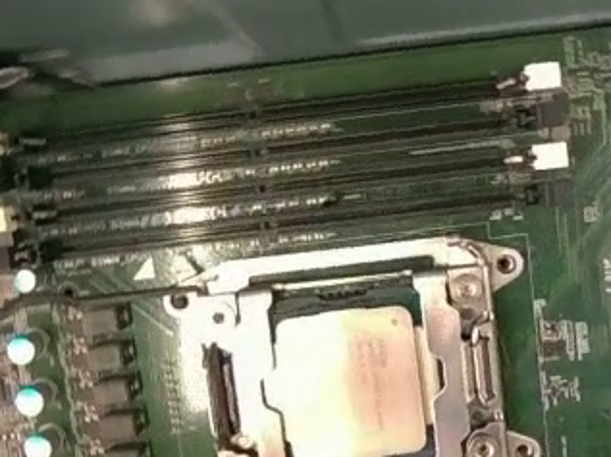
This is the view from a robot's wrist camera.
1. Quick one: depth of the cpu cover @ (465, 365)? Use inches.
About 8.3 inches.
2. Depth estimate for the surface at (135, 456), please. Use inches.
About 8.8 inches.
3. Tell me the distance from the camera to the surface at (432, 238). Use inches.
About 8.4 inches.
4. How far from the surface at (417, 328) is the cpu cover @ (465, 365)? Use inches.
About 0.7 inches.
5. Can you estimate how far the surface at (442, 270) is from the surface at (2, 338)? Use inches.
About 5.1 inches.
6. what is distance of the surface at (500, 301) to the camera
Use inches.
About 8.4 inches.
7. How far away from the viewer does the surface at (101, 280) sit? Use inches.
About 8.9 inches.
